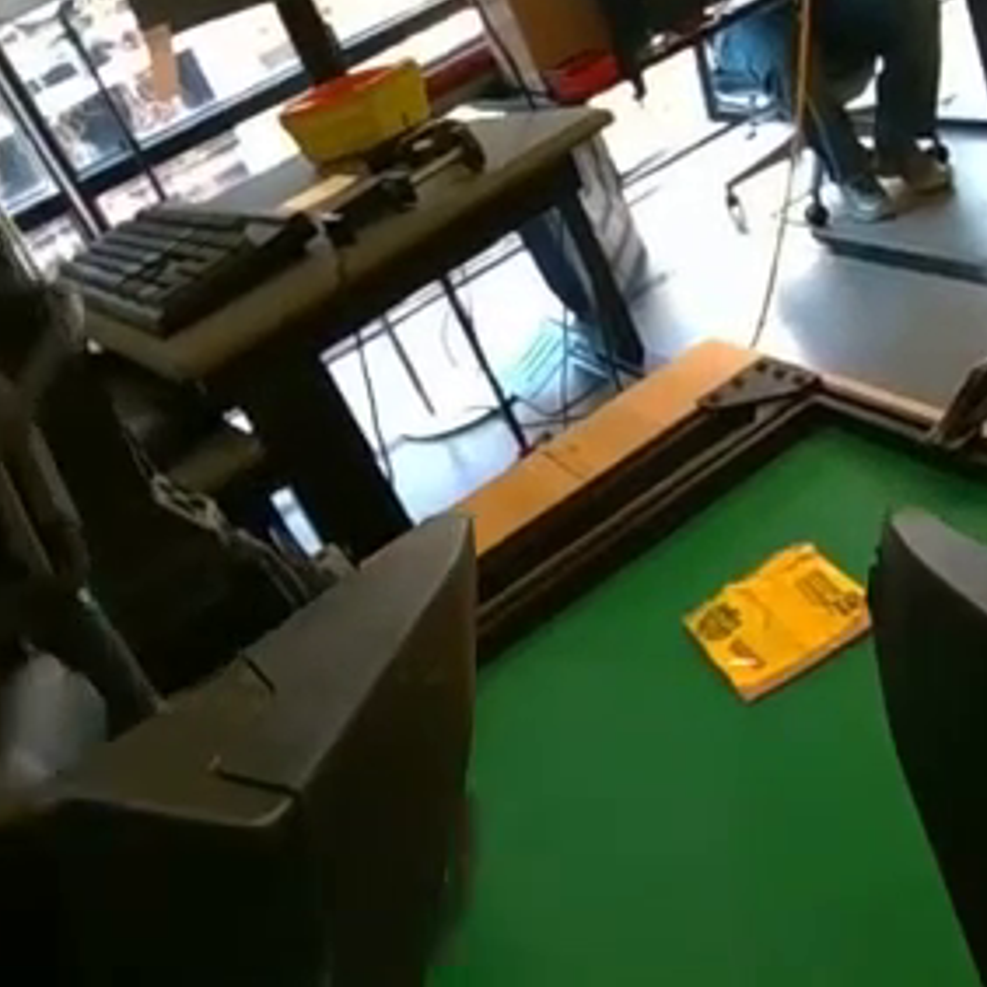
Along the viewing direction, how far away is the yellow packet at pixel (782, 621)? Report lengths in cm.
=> about 56.1 centimetres
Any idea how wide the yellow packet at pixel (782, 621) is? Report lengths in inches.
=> about 3.1 inches
